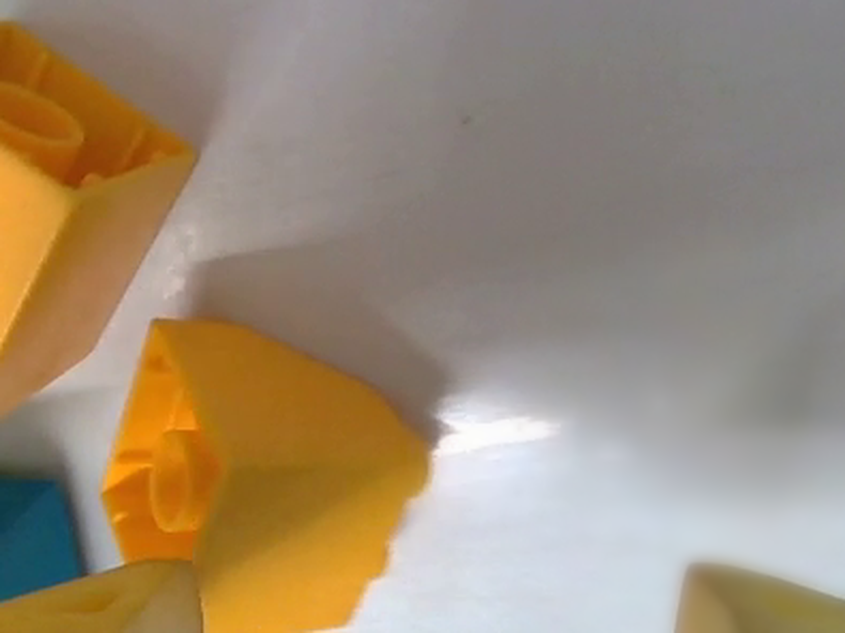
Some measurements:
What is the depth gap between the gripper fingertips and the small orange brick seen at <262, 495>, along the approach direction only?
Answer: around 1.1 cm
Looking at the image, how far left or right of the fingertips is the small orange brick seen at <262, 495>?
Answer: 2.1 cm left
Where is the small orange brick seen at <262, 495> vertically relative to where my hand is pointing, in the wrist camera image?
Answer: 0.6 cm up
